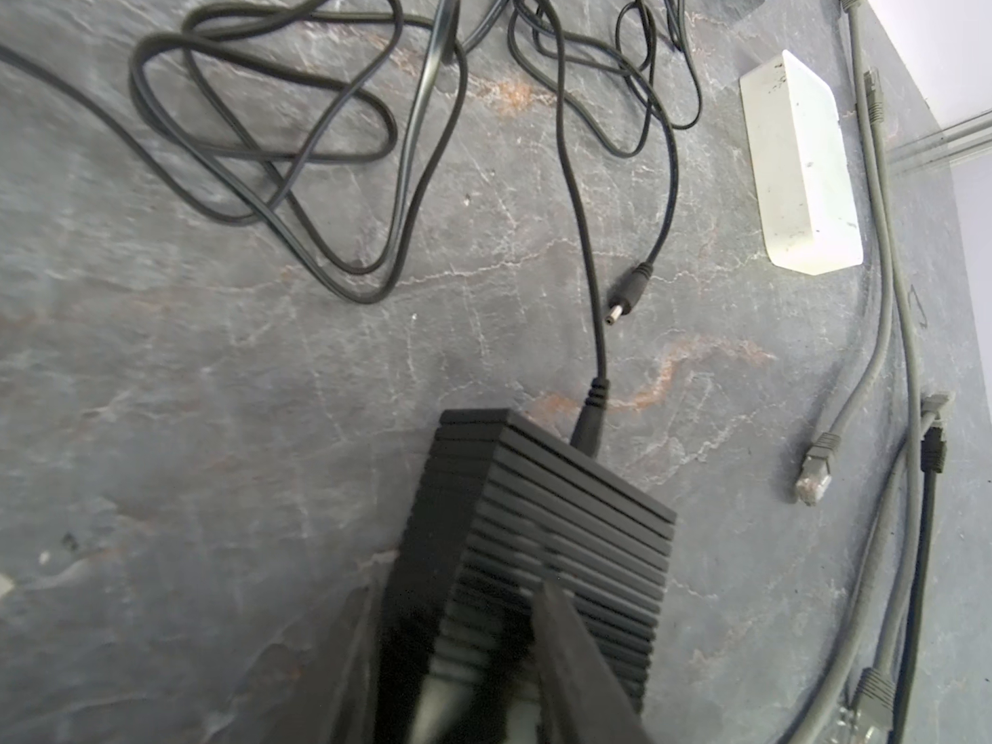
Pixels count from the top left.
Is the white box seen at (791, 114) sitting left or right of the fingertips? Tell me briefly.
Hmm, right.
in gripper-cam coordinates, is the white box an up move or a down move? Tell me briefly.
Up, in the camera frame.
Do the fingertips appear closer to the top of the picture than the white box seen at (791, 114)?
No.
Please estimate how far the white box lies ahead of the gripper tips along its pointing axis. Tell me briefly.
About 20 cm.
